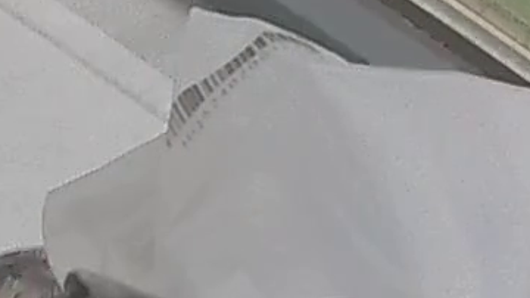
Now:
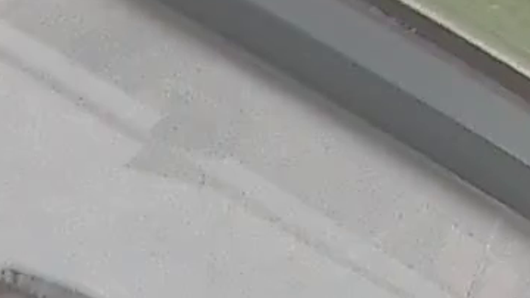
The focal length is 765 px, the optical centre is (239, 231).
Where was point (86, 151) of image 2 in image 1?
[123, 137]
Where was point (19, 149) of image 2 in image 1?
[62, 132]
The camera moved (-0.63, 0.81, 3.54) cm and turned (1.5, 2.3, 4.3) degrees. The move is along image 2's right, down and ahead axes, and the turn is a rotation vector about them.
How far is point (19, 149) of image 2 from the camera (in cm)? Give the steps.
Match in image 1: (62, 132)
Lens distortion: small
Without the rotation = (62, 132) rotated by (-1.5, -2.3, -4.3) degrees = (24, 166)
Shift in y = 166 - 149 = 17 px
Pixels from centre = 166 - 231 = -65 px
Depth = (focal length × move down - pixels from centre × move ahead) / shift = (765 × 0.81 - (-65) × 3.54) / 17 = (619.65 - (-230.1)) / 17 = 849.75 / 17 = 50.0 cm
